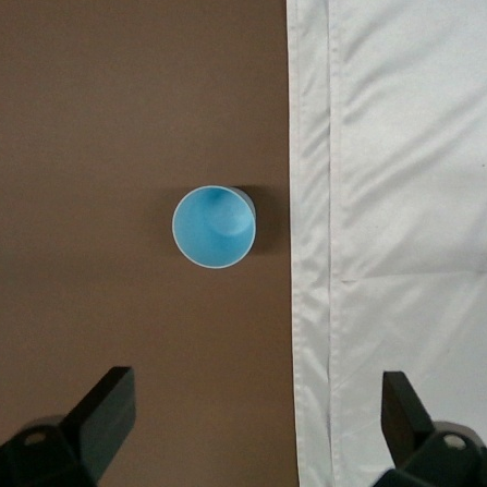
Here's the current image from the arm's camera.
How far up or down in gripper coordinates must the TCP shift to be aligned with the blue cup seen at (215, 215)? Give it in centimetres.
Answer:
Up: 5.2 centimetres.
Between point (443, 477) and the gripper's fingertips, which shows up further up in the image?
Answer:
The gripper's fingertips.
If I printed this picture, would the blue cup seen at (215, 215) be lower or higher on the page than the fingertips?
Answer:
Higher.
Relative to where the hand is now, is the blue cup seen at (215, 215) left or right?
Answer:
Left.
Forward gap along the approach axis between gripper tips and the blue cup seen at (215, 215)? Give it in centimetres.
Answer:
30.3 centimetres.
